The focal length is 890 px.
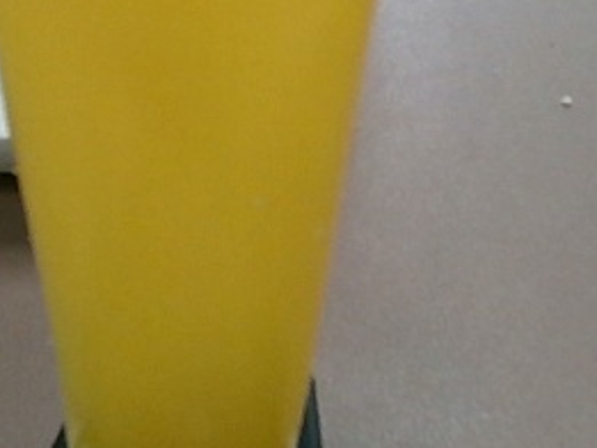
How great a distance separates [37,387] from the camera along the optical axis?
0.590 ft

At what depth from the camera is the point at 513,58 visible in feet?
0.906

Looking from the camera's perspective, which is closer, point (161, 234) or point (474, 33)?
point (161, 234)

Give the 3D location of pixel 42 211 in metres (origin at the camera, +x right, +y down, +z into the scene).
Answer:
(-0.021, -0.001, 0.072)

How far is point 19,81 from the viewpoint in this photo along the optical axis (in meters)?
0.064

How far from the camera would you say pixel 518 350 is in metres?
0.192

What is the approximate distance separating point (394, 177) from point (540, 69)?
0.073 metres

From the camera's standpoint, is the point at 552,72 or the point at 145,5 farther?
the point at 552,72

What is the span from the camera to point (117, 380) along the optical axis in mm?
84

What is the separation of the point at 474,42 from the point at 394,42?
2.6 cm

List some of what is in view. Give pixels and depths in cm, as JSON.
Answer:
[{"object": "yellow bottle", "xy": [177, 126], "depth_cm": 6.4}]

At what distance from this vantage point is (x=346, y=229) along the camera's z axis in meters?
0.216

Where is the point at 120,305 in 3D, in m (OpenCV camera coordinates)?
(-0.015, 0.007, 0.076)

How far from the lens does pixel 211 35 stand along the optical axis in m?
0.059

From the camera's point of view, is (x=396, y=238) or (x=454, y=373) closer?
(x=454, y=373)

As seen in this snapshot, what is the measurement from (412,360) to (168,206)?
0.128 meters

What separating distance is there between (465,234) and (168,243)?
6.05 inches

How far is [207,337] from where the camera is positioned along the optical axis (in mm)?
80
